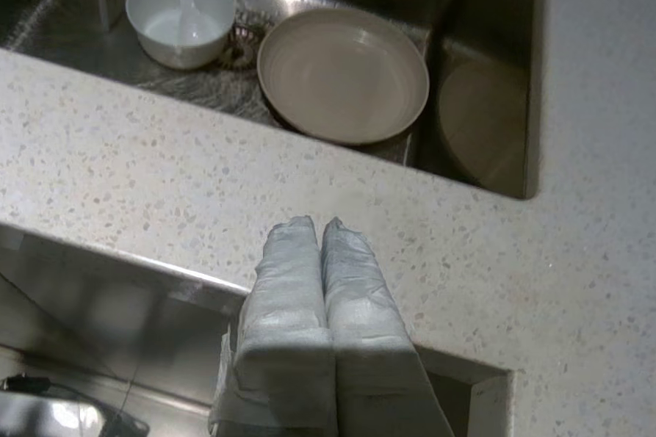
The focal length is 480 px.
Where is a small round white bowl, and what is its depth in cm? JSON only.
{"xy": [184, 57], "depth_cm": 53.5}
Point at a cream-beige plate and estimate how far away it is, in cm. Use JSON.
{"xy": [341, 64], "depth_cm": 57.4}
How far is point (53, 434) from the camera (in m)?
0.751
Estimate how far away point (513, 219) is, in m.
0.266
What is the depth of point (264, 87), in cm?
52.0
